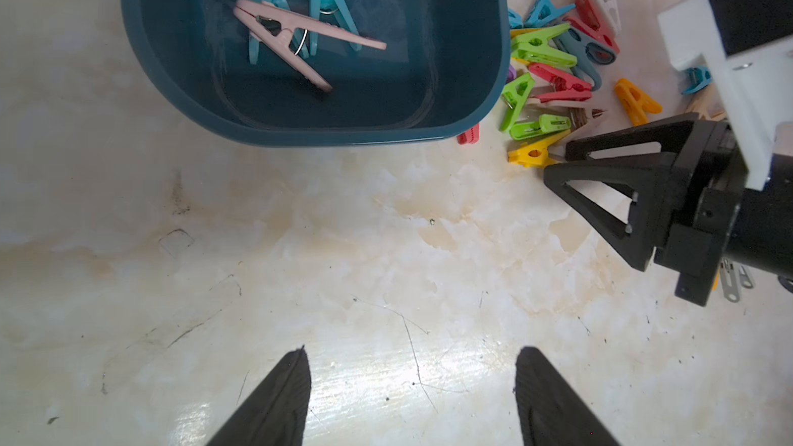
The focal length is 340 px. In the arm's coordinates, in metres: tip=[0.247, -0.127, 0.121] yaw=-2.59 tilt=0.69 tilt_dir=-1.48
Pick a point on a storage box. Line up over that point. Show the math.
Storage box: pixel (317, 136)
Spot straight below the gripper: (341, 301)
Offset right in the image ≈ -0.022 m
Offset up in the image ≈ 0.072 m
Image right, in the arm's axes = (cos(yaw), sin(yaw)) = (cos(-2.59), sin(-2.59)) = (-0.852, -0.524)
Image up, in the arm's axes = (-sin(yaw), cos(yaw)) = (0.524, -0.852)
Move = offset right · image right + offset up · image up = -0.022 · (-0.852, -0.524) + 0.072 · (0.524, -0.852) = (0.056, -0.050) m
Goal = tip + move = (0.247, -0.127) + (0.056, -0.050) = (0.303, -0.177) m
Length of the move = √(0.056² + (-0.050)²) = 0.075 m
Lined up before moving (within 0.02 m)? 0.075 ≥ 0.02, so no
